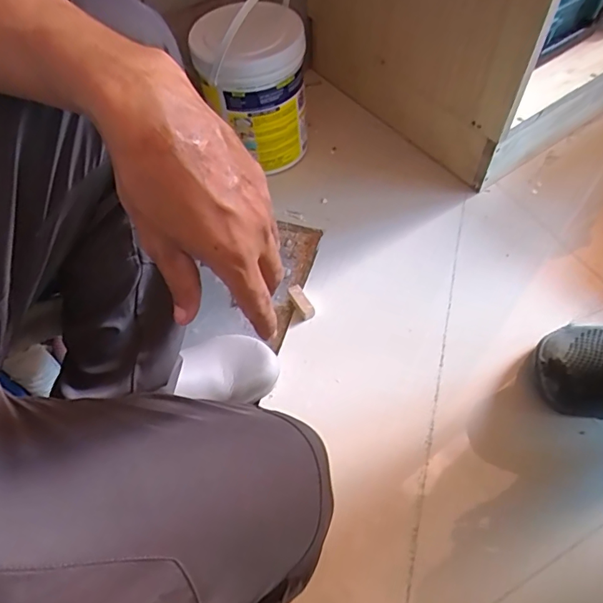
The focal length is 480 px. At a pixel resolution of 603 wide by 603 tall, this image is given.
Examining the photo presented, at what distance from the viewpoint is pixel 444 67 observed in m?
0.69

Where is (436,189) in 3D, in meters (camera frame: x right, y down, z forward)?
(0.234, -0.195, 0.843)

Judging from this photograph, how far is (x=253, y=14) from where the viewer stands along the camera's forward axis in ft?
2.62

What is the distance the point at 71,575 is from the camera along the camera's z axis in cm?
25.8

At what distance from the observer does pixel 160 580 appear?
0.28 meters

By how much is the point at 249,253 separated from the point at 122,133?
0.277 feet

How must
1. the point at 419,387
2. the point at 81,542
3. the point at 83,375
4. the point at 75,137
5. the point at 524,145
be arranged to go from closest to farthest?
the point at 81,542
the point at 75,137
the point at 83,375
the point at 419,387
the point at 524,145

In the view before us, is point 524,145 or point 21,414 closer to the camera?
point 21,414

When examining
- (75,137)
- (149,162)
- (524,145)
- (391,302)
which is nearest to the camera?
(149,162)

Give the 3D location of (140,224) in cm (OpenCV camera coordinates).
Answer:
(-8.5, -4.1, 25.5)

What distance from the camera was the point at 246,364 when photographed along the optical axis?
0.63 m

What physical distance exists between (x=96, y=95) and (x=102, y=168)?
0.458 feet

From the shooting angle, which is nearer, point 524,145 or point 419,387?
point 419,387

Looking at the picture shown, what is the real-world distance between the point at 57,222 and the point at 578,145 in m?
0.91

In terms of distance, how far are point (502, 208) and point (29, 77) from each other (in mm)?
720

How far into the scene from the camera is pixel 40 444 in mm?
309

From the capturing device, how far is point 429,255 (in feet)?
2.50

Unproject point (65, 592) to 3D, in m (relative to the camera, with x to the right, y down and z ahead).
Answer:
(-0.125, 0.154, 0.256)

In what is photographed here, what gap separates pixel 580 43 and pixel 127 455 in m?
0.94

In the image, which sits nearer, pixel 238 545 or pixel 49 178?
pixel 238 545

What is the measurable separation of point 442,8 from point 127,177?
44.9 centimetres

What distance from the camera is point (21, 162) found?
33.4 centimetres

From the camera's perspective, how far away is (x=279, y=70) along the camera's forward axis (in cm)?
72.7
